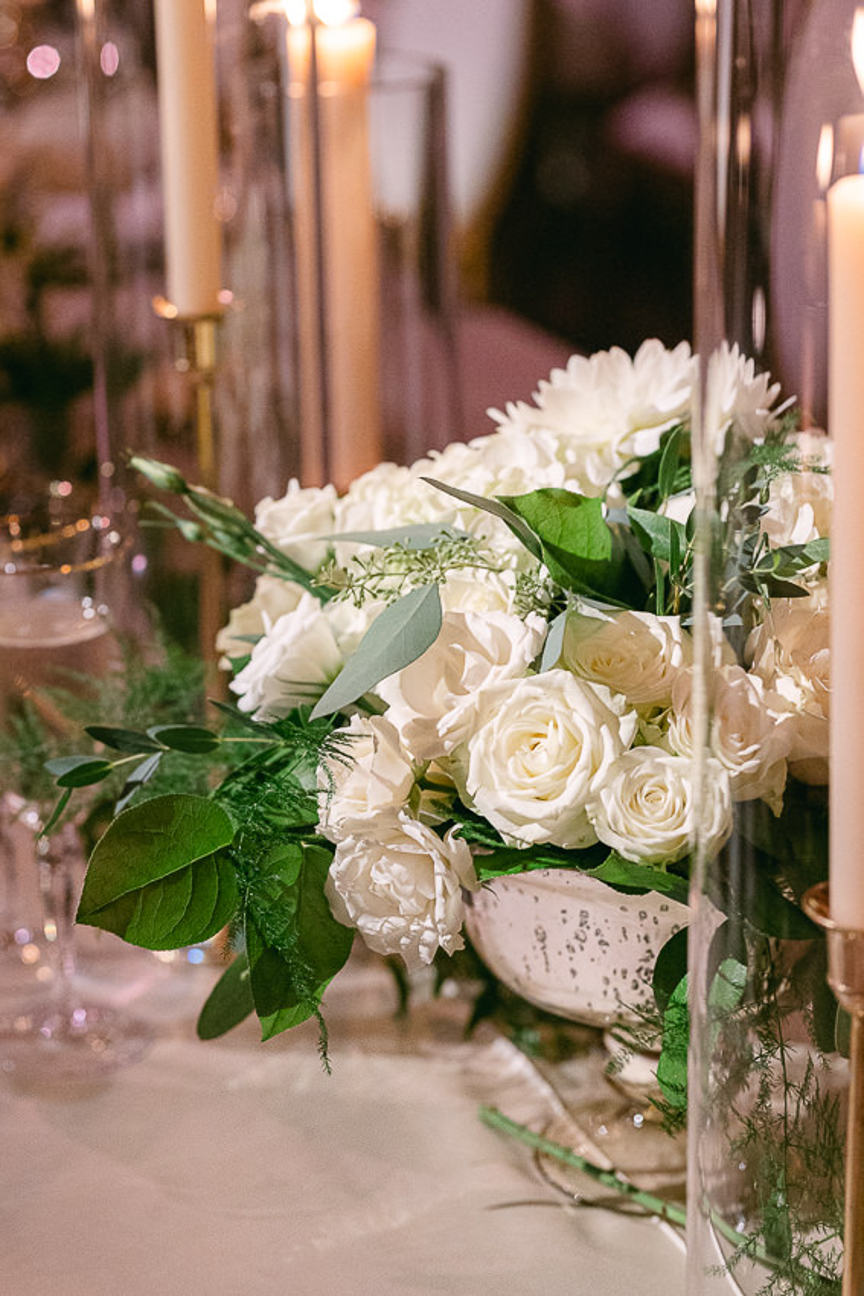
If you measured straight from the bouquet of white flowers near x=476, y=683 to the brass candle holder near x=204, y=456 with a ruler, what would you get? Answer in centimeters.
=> About 41.4 centimeters.
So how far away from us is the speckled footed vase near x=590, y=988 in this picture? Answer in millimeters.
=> About 814 millimeters.
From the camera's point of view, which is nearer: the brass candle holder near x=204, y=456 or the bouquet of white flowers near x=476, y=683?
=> The bouquet of white flowers is in front.
